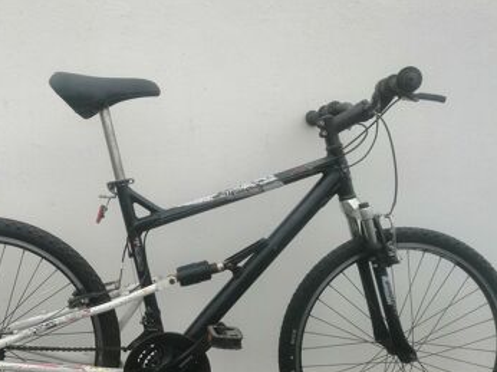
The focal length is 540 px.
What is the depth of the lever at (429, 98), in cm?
116.3
